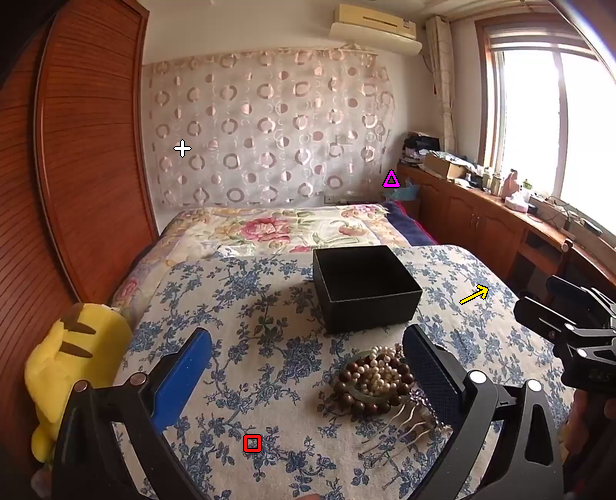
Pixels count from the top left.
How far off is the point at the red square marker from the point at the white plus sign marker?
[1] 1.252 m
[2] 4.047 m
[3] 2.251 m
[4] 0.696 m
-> [3] 2.251 m
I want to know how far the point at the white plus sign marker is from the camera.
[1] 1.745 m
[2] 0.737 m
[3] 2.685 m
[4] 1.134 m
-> [1] 1.745 m
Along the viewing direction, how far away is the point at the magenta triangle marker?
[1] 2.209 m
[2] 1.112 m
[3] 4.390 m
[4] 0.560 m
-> [1] 2.209 m
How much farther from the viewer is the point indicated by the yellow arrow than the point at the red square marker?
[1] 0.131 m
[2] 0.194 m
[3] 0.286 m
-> [2] 0.194 m
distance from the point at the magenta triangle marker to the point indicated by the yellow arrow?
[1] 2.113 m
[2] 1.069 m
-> [1] 2.113 m
